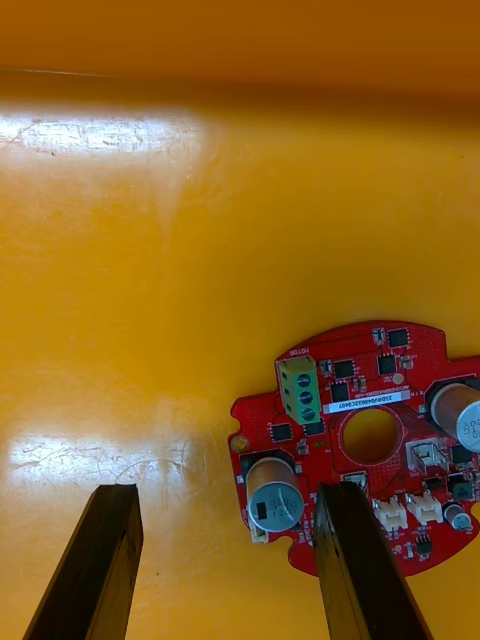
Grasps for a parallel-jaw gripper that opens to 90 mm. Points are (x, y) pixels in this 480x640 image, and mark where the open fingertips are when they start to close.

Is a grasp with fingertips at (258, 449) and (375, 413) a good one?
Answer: No

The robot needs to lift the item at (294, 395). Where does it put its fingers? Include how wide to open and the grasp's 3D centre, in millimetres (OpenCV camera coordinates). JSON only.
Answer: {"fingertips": [[246, 388], [348, 385]], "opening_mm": 32, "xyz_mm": [21, 24, 122]}

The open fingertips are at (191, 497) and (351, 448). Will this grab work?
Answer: Yes

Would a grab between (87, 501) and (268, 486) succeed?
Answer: No

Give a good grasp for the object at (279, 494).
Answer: [[214, 489], [332, 473]]

